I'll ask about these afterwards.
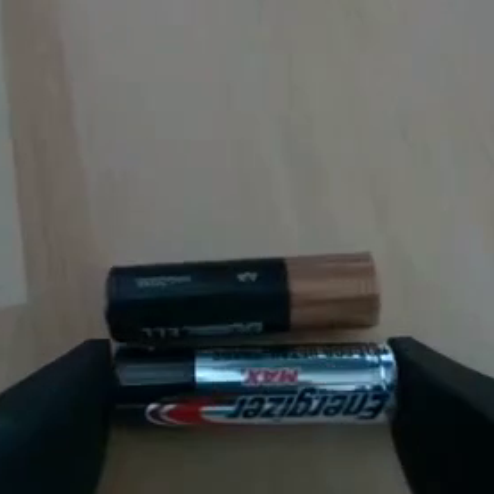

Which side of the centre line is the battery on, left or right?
right
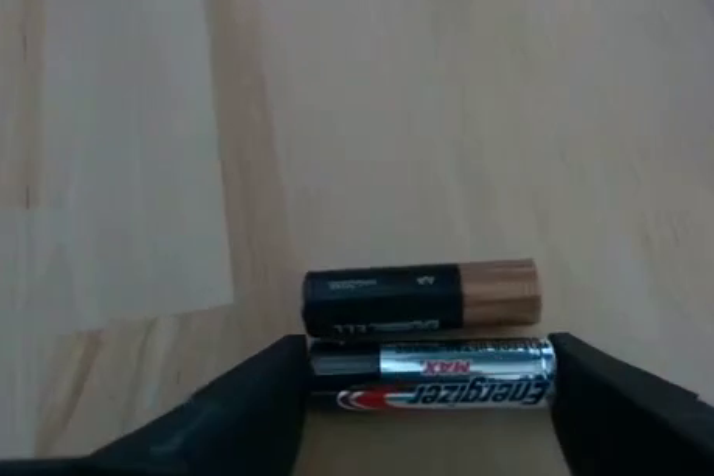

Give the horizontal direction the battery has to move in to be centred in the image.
left
